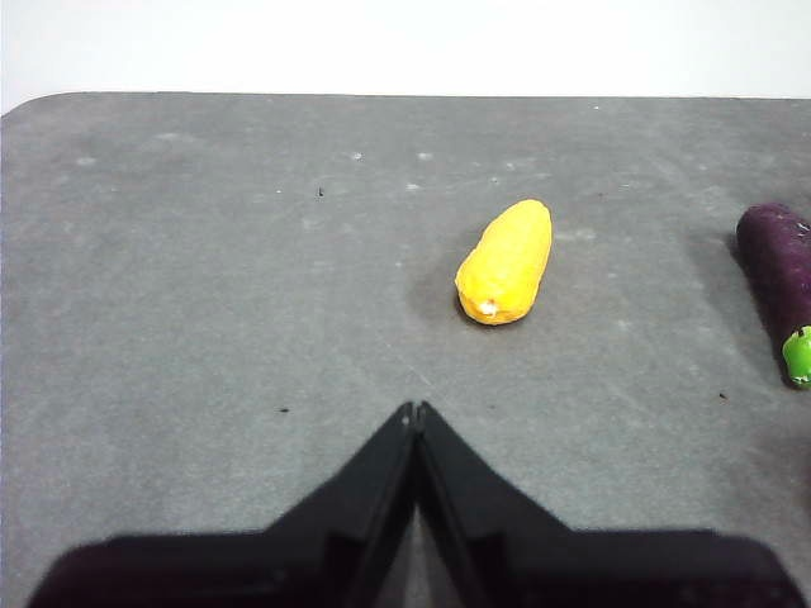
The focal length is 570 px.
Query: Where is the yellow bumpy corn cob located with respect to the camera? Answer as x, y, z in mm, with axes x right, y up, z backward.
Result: 52, 23, -329
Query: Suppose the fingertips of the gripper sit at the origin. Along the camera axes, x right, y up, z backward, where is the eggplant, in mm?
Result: 214, 38, -206
